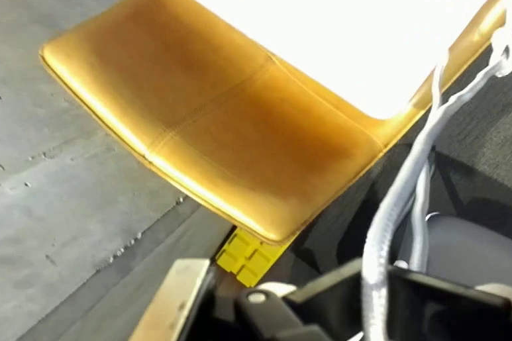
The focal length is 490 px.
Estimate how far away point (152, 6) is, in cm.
64.2
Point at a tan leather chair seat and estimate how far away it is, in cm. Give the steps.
Position in the image: (238, 128)
Opposite edges: (45, 45), (366, 169)
Size in pixels = √((366 − 45)² + (169 − 45)²) = 344 px
Physical size ≈ 41.1 cm
Distance = focal length × physical size ÷ size in pixels = 490 × 41.1 ÷ 344 = 58.5 cm
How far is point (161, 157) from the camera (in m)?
0.536
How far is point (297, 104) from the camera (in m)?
0.671
